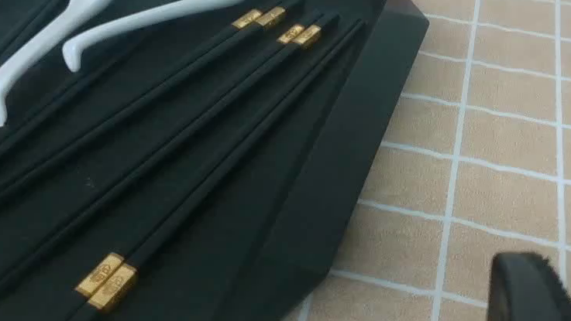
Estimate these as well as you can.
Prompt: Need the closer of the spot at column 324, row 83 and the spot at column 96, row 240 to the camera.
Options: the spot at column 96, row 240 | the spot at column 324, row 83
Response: the spot at column 96, row 240

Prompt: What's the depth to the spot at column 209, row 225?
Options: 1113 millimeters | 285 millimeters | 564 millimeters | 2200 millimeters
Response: 285 millimeters

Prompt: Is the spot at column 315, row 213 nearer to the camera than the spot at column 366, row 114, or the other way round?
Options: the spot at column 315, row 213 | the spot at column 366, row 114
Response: the spot at column 315, row 213

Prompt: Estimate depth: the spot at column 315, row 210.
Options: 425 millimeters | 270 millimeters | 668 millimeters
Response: 270 millimeters

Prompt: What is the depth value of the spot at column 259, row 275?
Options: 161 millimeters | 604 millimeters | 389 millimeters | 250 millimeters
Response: 250 millimeters

